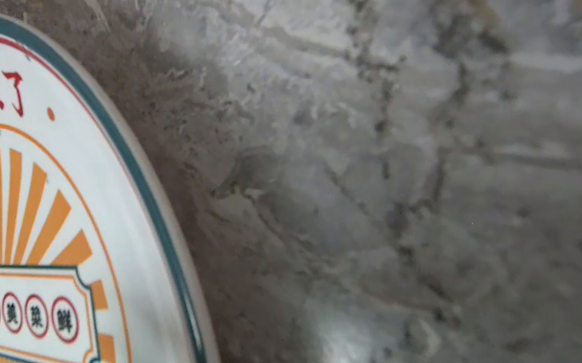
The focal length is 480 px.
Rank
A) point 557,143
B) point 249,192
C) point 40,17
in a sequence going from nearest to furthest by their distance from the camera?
point 557,143, point 249,192, point 40,17

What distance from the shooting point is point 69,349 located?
0.379 ft

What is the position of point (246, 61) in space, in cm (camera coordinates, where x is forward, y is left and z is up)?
(9.6, 0.9, 2.2)

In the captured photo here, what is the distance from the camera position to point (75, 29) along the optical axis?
119 millimetres

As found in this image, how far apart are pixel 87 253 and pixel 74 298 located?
1.4 centimetres

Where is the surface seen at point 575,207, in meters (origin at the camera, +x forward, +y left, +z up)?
(0.077, -0.034, -0.003)

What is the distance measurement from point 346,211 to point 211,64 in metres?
0.04

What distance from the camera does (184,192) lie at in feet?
0.35

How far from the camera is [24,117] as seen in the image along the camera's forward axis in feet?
0.36

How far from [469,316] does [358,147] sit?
0.03 m

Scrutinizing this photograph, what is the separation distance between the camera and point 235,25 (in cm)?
9.6

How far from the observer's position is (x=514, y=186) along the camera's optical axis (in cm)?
8.0

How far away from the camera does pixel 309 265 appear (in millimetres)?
94

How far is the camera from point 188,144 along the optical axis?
0.342 feet

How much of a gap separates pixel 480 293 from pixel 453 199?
0.042 feet

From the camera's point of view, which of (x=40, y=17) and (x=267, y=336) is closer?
(x=267, y=336)

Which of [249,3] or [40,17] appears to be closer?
[249,3]

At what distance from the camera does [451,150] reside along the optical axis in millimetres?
82

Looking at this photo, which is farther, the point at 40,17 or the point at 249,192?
the point at 40,17

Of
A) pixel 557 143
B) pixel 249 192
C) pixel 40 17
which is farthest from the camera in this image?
pixel 40 17

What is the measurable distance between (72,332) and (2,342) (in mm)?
38

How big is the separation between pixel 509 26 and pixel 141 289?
0.247 feet

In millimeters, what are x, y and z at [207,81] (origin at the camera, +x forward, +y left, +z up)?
(100, 18, 20)
